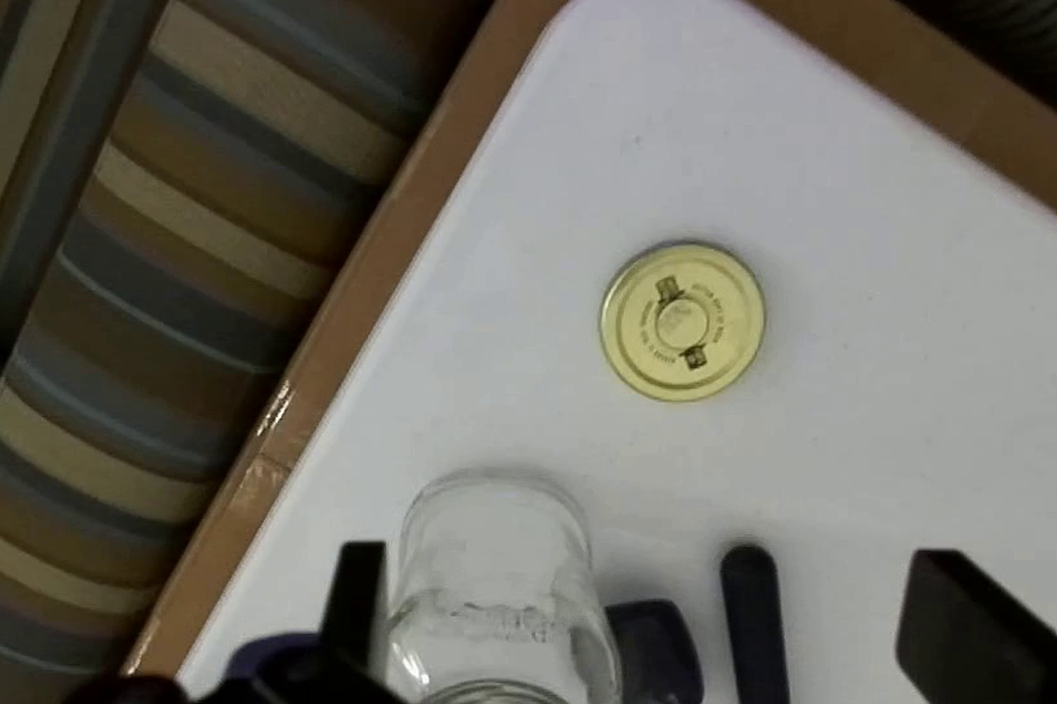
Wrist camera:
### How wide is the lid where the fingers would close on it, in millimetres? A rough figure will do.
67 mm

